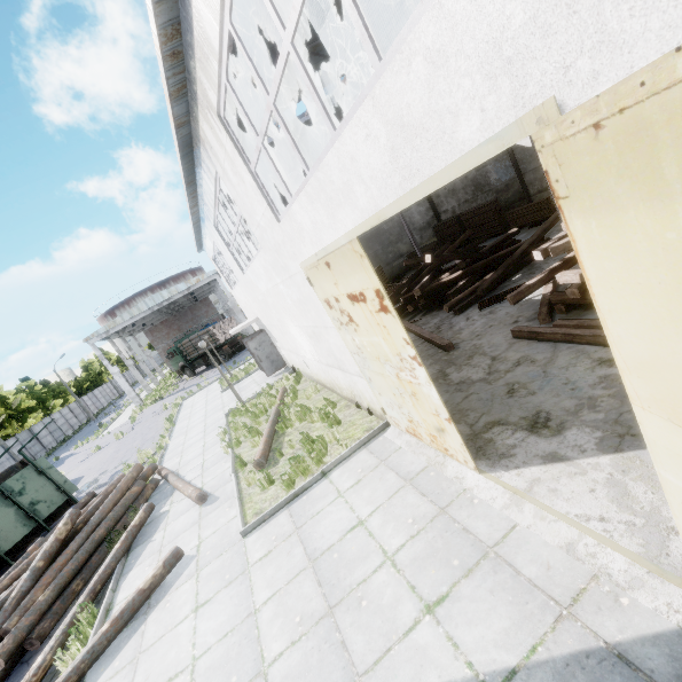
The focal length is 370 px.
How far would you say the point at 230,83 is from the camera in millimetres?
5578

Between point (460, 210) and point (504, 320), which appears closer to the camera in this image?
point (504, 320)

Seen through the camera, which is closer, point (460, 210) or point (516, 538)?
point (516, 538)

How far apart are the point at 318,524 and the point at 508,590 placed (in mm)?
3491

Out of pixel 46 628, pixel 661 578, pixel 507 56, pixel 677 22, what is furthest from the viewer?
pixel 46 628

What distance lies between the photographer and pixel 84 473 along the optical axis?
21.8 meters

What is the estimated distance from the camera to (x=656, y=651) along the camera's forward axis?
2.84m

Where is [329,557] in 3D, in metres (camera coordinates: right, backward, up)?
(-0.17, -5.62, -3.35)

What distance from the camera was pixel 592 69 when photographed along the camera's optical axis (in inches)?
66.4

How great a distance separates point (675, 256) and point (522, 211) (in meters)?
20.9

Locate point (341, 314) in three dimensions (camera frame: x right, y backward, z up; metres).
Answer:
(0.01, -6.79, 0.48)

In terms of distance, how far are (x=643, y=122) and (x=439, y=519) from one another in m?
5.09

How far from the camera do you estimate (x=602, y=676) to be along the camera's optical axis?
2877 mm

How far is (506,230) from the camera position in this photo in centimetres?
2112

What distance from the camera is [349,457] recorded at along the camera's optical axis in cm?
797

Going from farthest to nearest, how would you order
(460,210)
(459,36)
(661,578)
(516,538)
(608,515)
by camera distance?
(460,210) > (516,538) > (608,515) > (661,578) > (459,36)

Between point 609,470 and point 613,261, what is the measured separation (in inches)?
145

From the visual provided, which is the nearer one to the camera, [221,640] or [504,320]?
[221,640]

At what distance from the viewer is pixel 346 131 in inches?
141

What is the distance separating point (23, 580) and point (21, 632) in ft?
4.80

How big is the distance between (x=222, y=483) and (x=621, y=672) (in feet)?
30.6

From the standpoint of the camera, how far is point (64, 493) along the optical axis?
1535 cm

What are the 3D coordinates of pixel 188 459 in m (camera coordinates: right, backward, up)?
(-5.72, -13.92, -4.46)
